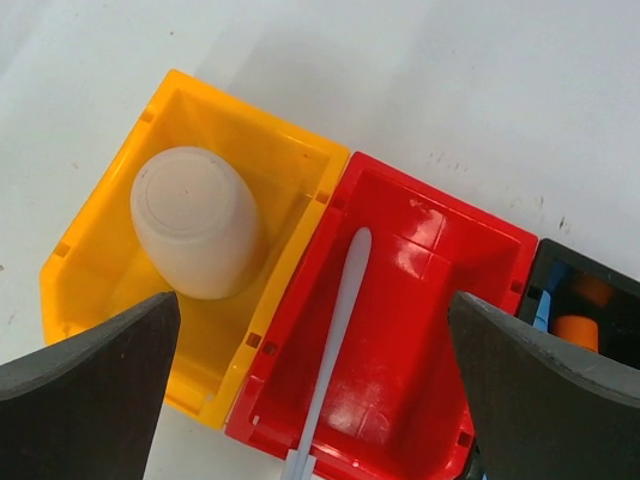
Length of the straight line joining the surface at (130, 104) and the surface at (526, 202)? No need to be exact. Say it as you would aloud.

three hundred fourteen millimetres

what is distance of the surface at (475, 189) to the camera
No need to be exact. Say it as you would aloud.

three hundred sixty-three millimetres

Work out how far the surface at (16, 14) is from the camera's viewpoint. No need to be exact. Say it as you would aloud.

three hundred sixty-eight millimetres

